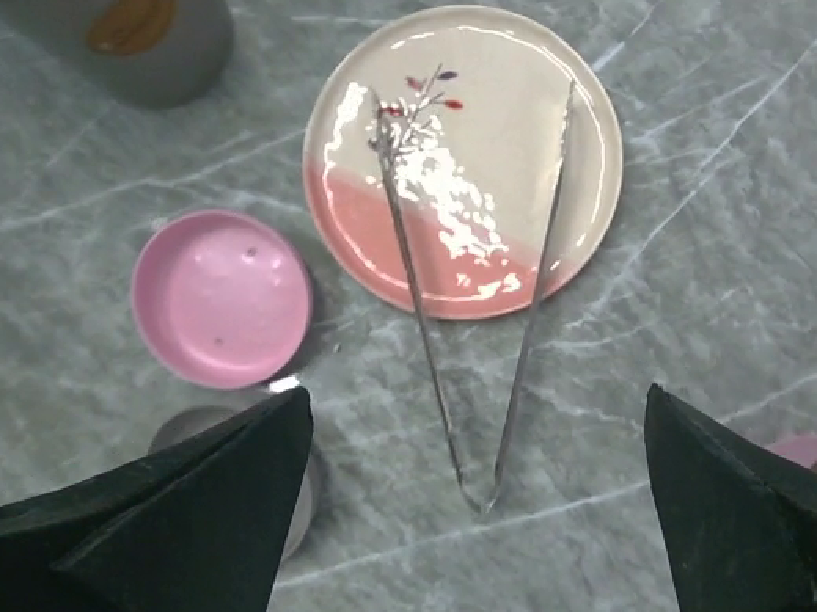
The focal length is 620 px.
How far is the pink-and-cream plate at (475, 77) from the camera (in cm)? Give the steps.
True size ≈ 20.9 cm
Opposite edges: (304, 163), (621, 163)
Size in pixels = 621 − 304 = 317 px
Distance from the camera = focal length × true size ÷ size in pixels = 620 × 20.9 ÷ 317 = 40.9 cm
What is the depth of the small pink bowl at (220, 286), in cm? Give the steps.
True size ≈ 11.1 cm
Opposite edges: (132, 299), (311, 299)
Size in pixels = 311 − 132 = 179 px
Distance from the camera = focal length × true size ÷ size in pixels = 620 × 11.1 ÷ 179 = 38.4 cm
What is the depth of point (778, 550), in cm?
7.7
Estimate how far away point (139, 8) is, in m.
0.331
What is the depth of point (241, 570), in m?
0.110
